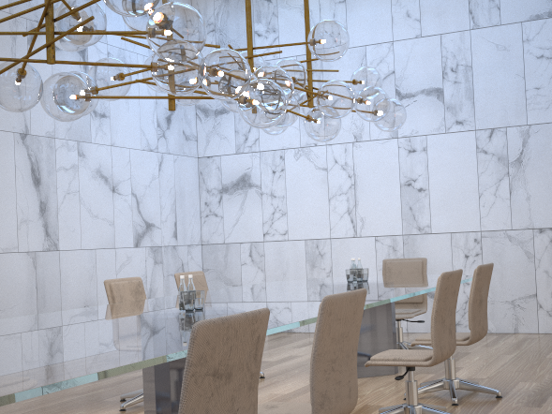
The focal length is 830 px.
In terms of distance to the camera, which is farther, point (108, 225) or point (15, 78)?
point (108, 225)

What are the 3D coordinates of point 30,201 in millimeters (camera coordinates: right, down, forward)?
(-2601, -54, 8877)

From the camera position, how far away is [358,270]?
7.46m

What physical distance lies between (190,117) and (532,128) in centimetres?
473

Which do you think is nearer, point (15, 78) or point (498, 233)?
point (15, 78)

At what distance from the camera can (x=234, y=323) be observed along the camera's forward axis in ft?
8.76

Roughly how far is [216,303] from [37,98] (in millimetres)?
1856

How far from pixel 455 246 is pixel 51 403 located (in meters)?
5.47

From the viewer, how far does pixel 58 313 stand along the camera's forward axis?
5.36 m

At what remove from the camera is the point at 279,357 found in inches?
349

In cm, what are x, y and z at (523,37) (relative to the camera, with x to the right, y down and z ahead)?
(298, -204, 998)

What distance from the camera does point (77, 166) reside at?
9.60 meters

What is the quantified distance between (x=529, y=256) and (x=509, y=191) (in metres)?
0.82

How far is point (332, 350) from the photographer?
138 inches

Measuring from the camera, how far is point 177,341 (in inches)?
134

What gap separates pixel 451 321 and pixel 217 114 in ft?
23.3

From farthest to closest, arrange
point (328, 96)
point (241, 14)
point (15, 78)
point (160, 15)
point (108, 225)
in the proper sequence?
1. point (241, 14)
2. point (108, 225)
3. point (328, 96)
4. point (15, 78)
5. point (160, 15)

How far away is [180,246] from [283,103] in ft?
22.9

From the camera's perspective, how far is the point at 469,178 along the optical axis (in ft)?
33.5

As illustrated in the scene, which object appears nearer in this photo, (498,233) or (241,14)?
(498,233)

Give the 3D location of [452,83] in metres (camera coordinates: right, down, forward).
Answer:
(2.20, -1.54, 10.35)

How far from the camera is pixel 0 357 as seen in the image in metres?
3.17

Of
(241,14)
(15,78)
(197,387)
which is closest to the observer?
(197,387)
